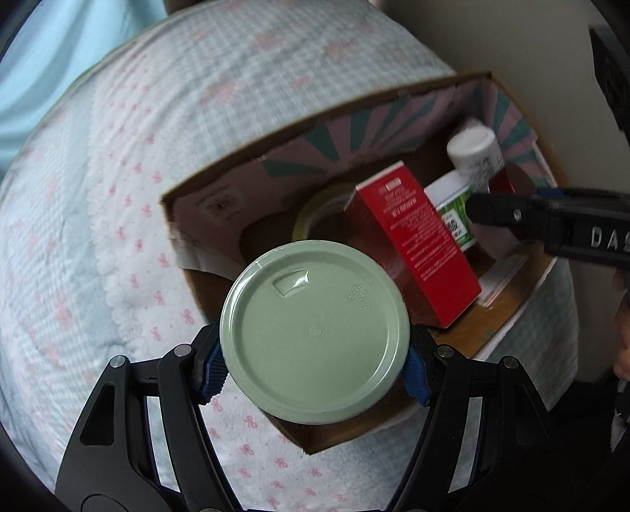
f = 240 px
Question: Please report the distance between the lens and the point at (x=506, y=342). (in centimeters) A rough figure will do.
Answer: I'd say 21cm.

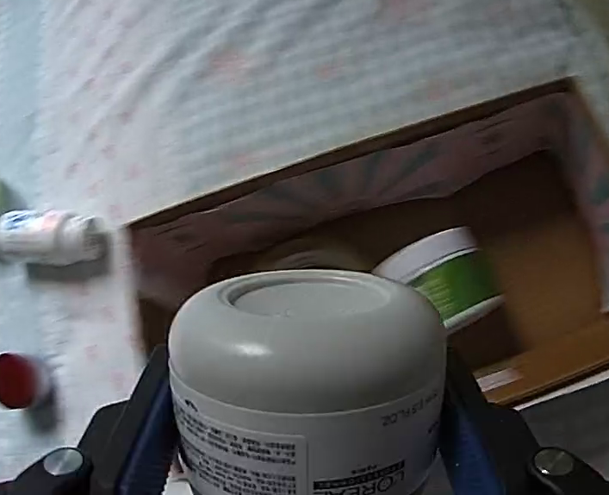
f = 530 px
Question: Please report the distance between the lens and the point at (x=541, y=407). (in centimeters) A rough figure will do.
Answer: I'd say 32cm.

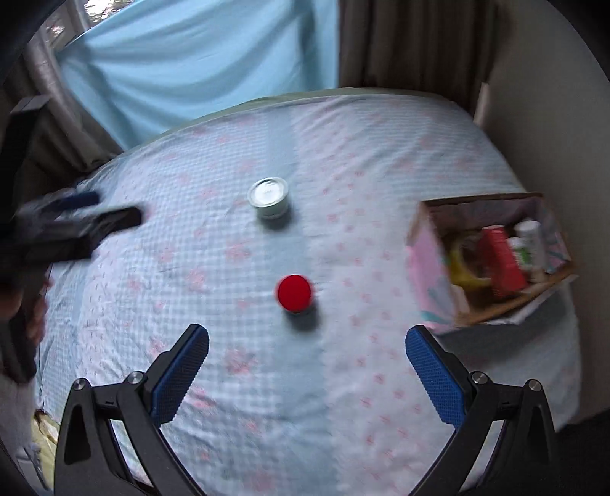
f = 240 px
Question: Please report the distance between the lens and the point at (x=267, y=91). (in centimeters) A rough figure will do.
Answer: I'd say 77cm.

